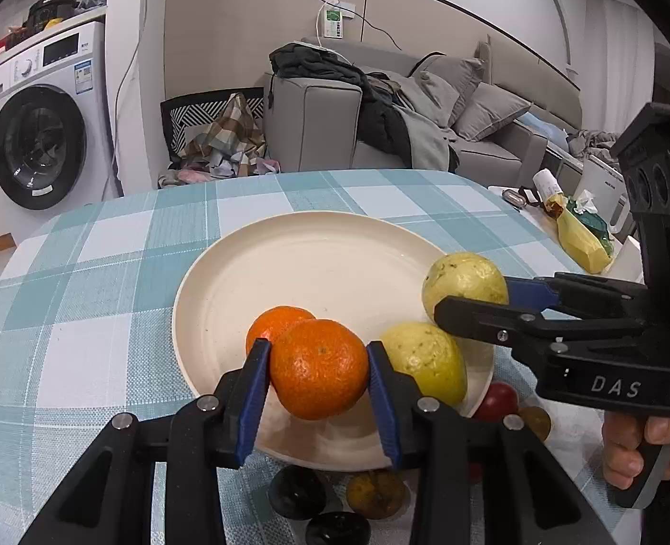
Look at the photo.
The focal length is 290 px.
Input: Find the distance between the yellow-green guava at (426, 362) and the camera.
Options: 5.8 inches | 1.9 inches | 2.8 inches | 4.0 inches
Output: 5.8 inches
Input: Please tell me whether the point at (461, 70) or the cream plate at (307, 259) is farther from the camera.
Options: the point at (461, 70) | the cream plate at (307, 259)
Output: the point at (461, 70)
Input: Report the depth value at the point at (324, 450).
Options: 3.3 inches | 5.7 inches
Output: 5.7 inches
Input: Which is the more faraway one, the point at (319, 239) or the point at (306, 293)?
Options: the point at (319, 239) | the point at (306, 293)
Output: the point at (319, 239)
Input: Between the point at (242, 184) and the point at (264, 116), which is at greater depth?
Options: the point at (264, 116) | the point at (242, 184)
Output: the point at (264, 116)
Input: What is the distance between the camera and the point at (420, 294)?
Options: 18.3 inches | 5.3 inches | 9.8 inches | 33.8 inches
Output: 9.8 inches
